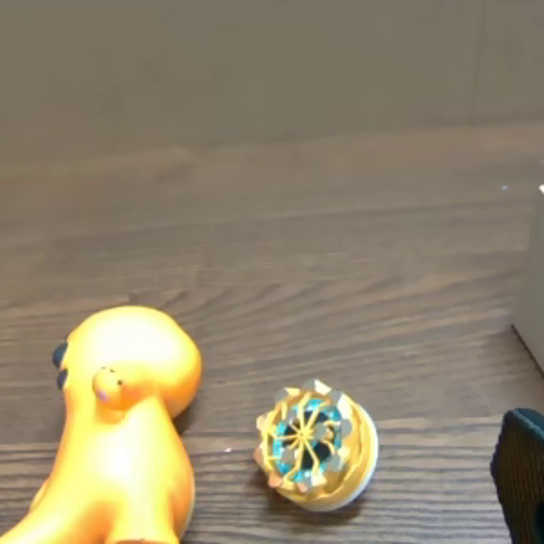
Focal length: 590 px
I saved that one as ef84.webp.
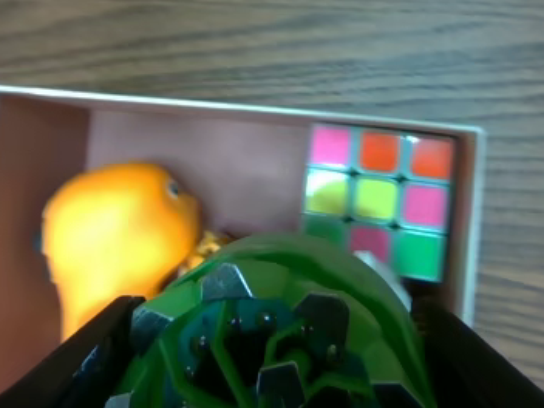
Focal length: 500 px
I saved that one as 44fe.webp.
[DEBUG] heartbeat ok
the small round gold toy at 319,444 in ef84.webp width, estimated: 5 centimeters
